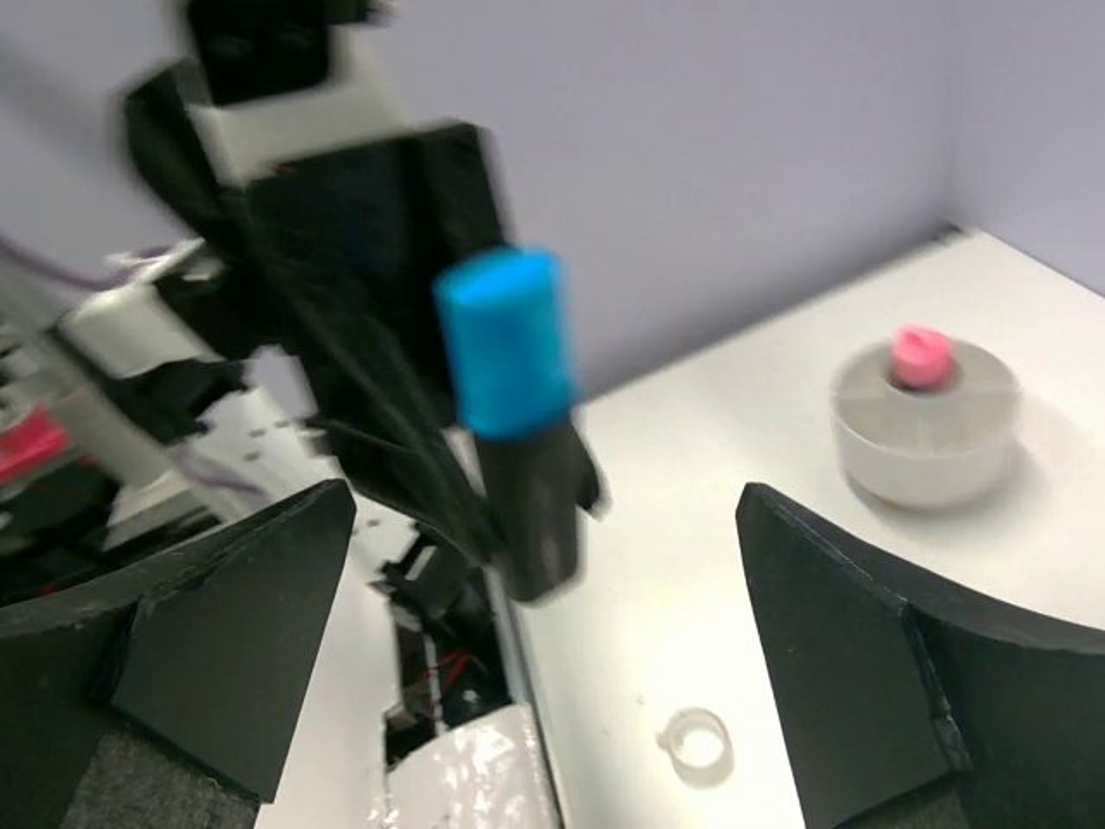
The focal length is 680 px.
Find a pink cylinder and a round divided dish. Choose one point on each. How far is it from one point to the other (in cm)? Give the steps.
Pink cylinder: pixel (919, 354), depth ≈ 55.2 cm
Round divided dish: pixel (922, 432), depth ≈ 56.5 cm
Offset in the image plane ≈ 6.5 cm
Depth offset = 56.5 − 55.2 = 1.3 cm
Total distance = √(offset in the image plane² + depth offset²) = √(6.5² + 1.3²) = 6.6 cm
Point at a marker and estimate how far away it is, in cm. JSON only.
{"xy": [518, 415], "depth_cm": 14.7}
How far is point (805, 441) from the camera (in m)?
0.720
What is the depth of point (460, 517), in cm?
17.8
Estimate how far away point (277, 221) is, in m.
0.184
